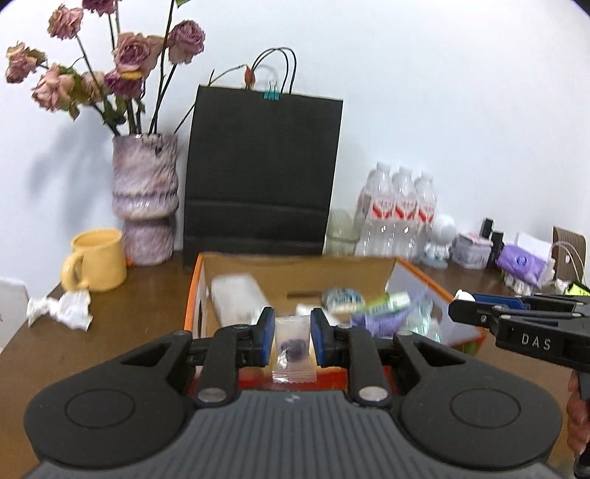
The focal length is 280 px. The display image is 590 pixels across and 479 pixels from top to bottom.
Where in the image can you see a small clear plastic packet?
[294,346]

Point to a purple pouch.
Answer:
[380,319]

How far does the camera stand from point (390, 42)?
0.49m

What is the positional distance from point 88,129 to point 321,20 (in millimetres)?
570

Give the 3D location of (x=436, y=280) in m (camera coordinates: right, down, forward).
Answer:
(0.327, 0.075, 0.571)

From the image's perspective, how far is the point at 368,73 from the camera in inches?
20.14

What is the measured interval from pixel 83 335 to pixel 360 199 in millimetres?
595

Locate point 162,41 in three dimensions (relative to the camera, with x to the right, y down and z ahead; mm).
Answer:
(-189, -298, 280)

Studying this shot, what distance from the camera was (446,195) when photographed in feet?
2.17

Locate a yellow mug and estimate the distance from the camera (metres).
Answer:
(98, 260), 0.347 metres

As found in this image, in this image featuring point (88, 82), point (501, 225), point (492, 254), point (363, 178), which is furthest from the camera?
point (501, 225)

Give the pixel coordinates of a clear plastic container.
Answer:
(238, 300)

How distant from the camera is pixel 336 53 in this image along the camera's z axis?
485 mm

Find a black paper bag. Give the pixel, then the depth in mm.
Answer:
[262, 173], 453 mm

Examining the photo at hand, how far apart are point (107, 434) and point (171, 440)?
0.048ft

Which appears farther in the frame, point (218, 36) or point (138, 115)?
point (218, 36)

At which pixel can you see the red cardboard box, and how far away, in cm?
(194, 291), 28.6 cm

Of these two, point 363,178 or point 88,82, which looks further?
point 363,178

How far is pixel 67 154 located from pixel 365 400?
720mm

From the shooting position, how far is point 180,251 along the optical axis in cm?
54.8

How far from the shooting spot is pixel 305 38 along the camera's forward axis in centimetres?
46.2

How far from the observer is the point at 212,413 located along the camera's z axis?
0.05m

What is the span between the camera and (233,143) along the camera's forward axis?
428 mm
